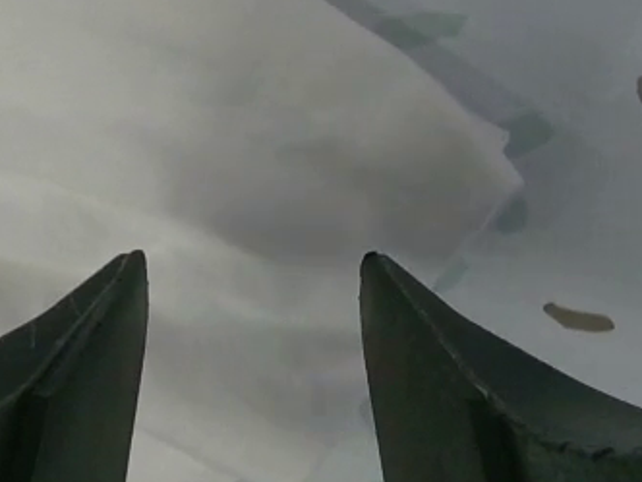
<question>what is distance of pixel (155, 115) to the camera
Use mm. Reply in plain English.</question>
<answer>Pixel (155, 115) sits 159 mm from the camera.</answer>
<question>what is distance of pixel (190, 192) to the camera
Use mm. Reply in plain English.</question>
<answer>Pixel (190, 192) sits 169 mm from the camera.</answer>
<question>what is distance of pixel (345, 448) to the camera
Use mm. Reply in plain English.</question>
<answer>Pixel (345, 448) sits 210 mm from the camera.</answer>
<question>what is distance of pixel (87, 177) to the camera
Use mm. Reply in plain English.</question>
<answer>Pixel (87, 177) sits 174 mm from the camera.</answer>
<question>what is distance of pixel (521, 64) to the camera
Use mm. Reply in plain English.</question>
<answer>Pixel (521, 64) sits 135 mm from the camera.</answer>
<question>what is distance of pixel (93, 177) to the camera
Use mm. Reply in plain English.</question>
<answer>Pixel (93, 177) sits 173 mm from the camera.</answer>
